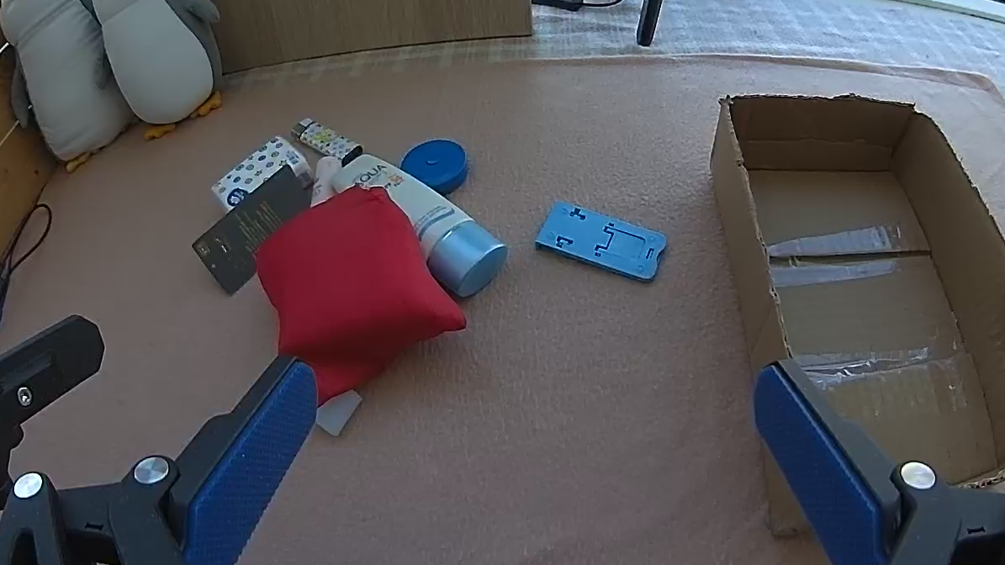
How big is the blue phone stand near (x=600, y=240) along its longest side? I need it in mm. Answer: Somewhere around 77 millimetres.
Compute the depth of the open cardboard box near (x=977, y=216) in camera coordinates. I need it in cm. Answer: Around 23.9 centimetres.
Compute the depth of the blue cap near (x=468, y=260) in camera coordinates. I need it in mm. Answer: Approximately 294 millimetres.
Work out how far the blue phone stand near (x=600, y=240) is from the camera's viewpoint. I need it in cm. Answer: About 31.9 centimetres.
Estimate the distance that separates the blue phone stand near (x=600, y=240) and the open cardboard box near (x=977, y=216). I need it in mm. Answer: Around 253 millimetres.
